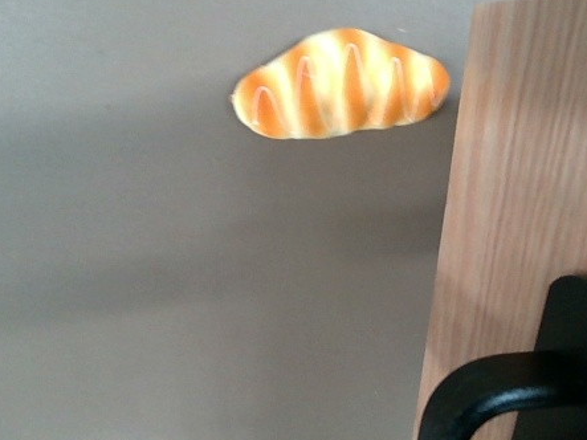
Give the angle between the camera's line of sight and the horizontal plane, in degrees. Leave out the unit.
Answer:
70
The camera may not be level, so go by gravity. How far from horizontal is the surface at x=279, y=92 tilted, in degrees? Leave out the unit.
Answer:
18
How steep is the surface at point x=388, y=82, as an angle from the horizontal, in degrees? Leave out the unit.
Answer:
11
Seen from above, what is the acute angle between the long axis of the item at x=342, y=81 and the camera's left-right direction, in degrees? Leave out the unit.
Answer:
8
